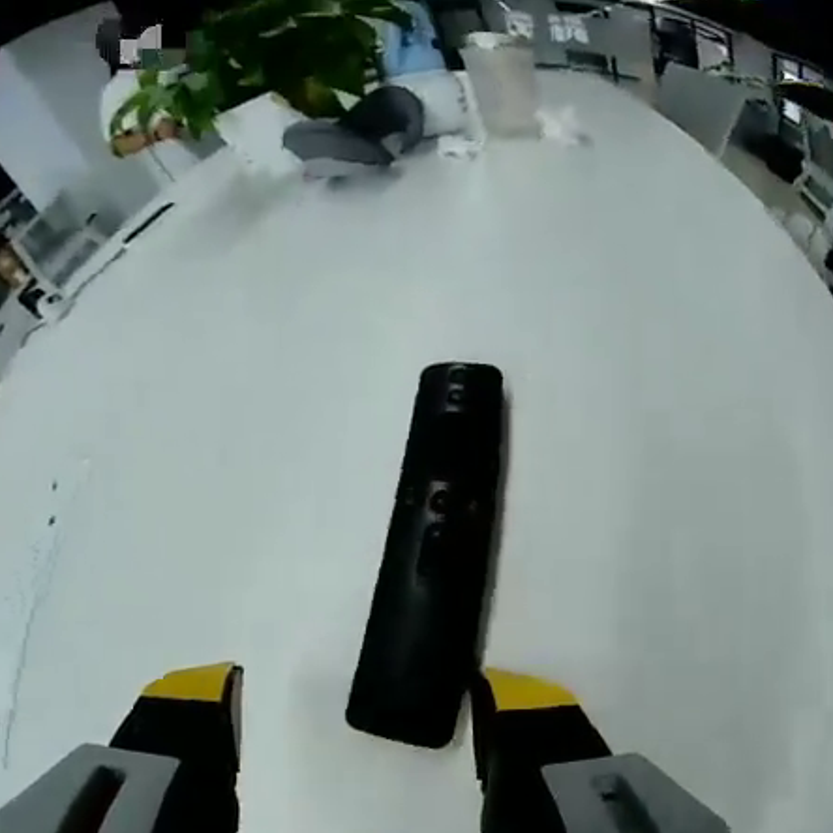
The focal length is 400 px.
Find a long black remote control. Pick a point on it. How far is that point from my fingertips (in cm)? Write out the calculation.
Where the fingertips would meet: pixel (356, 625), depth ≈ 12.4 cm
Long black remote control: pixel (415, 668), depth ≈ 11.7 cm
Forward = object depth - fingertip depth = 11.7 - 12.4 = -0.7 cm
Right of the fingertips ≈ 1.9 cm
Down from the fingertips ≈ 1.3 cm
Total distance = sqrt(forward^2 + right^2 + down^2) = sqrt((-0.7)^2 + 1.9^2 + 1.3^2) = 2.4 cm
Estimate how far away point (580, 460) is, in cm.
14.3
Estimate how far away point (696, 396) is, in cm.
13.5
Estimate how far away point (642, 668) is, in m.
0.100
